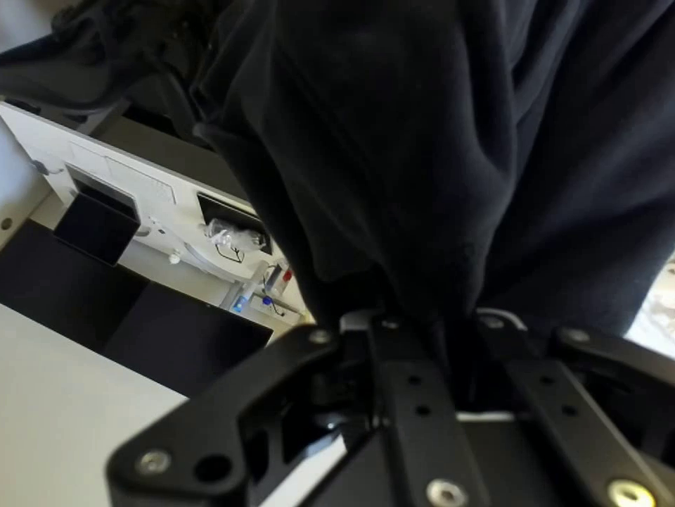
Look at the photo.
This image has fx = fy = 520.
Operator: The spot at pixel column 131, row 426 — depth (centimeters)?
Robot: 207.9 centimeters.
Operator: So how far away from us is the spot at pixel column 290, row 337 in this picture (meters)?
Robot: 0.120 meters.
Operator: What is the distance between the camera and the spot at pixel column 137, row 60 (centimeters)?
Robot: 144.7 centimeters.
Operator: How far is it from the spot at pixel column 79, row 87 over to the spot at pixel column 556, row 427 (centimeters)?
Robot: 152.3 centimeters.
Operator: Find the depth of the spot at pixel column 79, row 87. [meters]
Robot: 1.346 meters.
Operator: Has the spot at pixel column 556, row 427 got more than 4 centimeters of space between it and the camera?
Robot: Yes.
